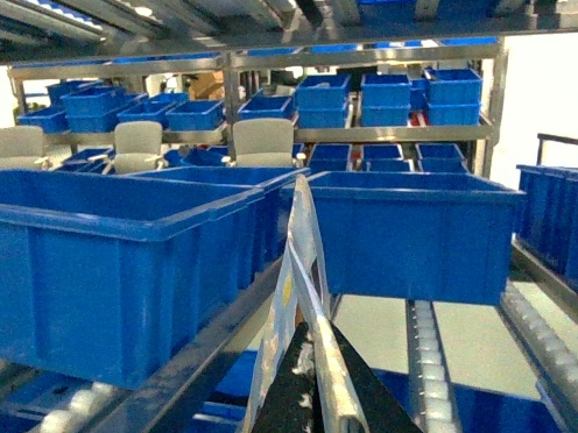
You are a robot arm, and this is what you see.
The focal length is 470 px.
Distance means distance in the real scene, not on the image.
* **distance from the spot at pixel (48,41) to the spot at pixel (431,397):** 47.0 in.
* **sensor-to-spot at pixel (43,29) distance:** 43.1 in.
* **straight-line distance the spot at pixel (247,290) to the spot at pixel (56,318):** 11.7 in.
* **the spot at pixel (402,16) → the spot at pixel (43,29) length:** 32.1 in.
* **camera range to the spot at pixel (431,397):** 18.2 in.
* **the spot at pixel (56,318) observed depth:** 18.1 in.
